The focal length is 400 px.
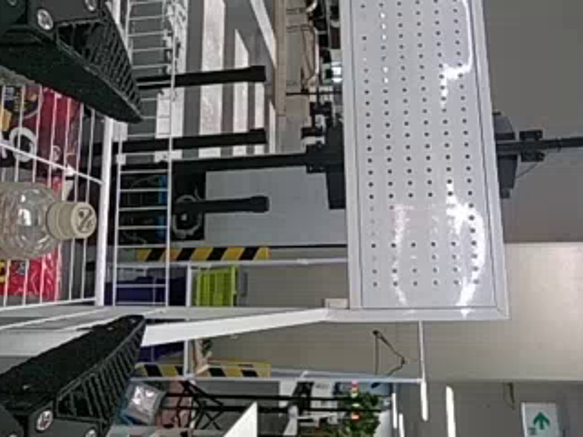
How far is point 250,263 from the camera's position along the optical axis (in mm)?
1863

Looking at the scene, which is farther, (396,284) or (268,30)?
(268,30)

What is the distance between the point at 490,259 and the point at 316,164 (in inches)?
40.29

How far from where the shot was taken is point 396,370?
1.819 m

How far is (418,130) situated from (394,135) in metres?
0.031

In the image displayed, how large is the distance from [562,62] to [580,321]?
1740 millimetres

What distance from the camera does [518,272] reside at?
6.443 ft

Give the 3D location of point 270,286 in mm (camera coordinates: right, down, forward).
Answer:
(-111, 369, 2147)

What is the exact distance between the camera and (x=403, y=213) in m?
0.500

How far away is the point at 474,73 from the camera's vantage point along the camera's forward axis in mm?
516

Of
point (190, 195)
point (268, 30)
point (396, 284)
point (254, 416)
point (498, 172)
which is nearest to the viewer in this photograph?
point (396, 284)

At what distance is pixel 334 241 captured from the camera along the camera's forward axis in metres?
2.152

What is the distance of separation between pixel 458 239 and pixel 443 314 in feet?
0.307

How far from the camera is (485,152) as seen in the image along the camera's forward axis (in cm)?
49.7

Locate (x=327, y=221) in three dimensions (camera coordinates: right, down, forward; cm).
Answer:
(19.7, 1.5, 217.5)

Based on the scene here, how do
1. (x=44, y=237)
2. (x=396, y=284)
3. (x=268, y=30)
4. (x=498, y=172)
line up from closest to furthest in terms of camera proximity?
(x=44, y=237)
(x=396, y=284)
(x=498, y=172)
(x=268, y=30)

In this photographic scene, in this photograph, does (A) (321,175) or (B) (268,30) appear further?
(B) (268,30)

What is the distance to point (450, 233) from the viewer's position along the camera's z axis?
489mm

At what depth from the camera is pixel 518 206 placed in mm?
2814

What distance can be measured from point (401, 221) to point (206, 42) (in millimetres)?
3525

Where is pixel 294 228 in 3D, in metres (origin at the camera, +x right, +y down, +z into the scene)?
(0.017, 0.055, 2.195)

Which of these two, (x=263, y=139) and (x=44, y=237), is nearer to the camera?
(x=44, y=237)

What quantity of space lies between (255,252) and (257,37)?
13.698ft
